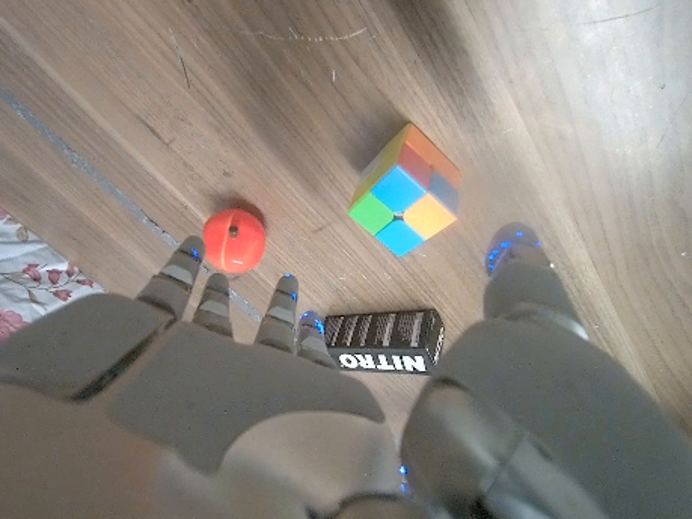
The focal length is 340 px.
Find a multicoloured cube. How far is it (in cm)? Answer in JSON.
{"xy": [406, 201], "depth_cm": 20.3}
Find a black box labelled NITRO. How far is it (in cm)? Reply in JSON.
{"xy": [379, 343], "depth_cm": 33.5}
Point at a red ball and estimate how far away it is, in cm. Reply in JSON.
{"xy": [234, 234], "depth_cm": 29.6}
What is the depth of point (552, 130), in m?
0.196
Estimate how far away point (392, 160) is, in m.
0.200
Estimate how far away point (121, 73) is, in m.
0.274
